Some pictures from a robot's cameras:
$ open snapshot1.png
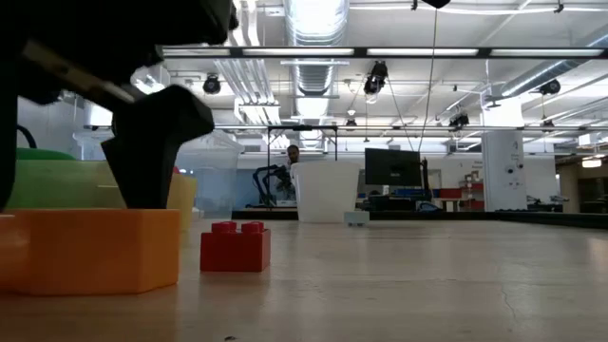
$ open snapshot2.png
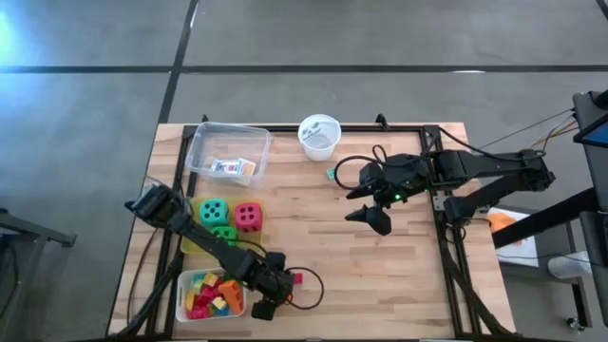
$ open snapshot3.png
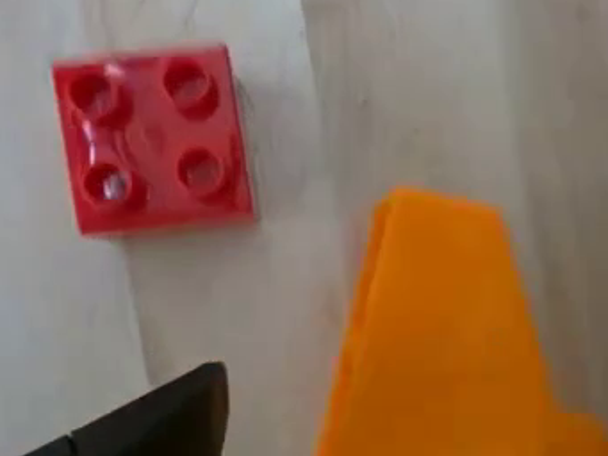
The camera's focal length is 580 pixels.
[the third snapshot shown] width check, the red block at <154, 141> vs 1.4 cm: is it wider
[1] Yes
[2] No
[1]
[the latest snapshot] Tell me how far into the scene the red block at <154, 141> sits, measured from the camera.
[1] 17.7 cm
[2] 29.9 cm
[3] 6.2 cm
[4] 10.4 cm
[4]
